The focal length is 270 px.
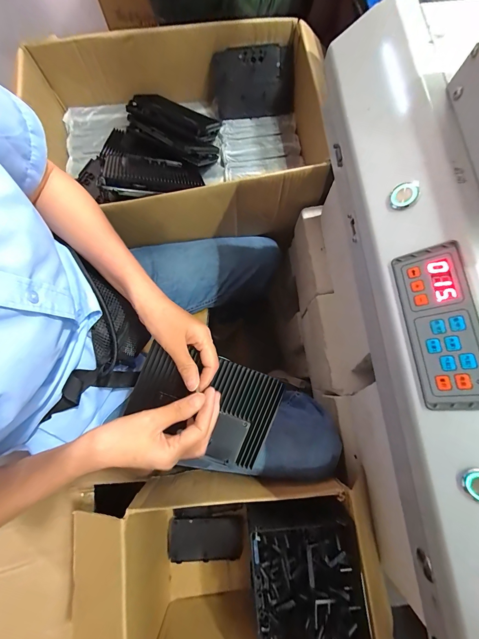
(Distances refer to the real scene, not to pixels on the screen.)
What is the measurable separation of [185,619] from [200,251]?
68.0 cm

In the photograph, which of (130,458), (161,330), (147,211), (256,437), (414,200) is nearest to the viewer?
(414,200)

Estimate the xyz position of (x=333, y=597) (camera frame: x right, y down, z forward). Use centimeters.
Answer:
(12.4, 36.5, 36.0)

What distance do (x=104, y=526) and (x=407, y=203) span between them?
0.520m

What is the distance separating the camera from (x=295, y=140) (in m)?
0.717

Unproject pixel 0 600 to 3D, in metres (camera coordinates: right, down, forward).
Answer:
(-0.491, 0.576, 0.562)

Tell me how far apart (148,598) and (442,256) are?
602 millimetres

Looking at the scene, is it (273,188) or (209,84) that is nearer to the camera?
(273,188)

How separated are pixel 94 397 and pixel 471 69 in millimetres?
519

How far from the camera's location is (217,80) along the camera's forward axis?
702 millimetres

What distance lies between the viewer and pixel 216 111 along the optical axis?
0.745 metres

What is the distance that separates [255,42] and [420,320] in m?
0.790

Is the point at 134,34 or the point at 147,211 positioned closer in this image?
the point at 147,211

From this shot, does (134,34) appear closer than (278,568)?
No

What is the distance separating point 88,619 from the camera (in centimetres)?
38.0

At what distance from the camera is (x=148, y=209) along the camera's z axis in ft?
1.707

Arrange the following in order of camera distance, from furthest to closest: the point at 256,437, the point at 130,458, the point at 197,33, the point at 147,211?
the point at 197,33 → the point at 147,211 → the point at 256,437 → the point at 130,458

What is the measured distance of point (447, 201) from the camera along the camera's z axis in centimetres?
20.4

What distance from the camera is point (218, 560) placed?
1.720ft

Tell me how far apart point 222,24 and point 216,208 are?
458 mm

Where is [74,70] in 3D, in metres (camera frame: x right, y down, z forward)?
(-0.377, -0.567, 0.624)

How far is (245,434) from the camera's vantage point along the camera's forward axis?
377mm

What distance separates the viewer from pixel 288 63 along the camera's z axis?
0.668 metres
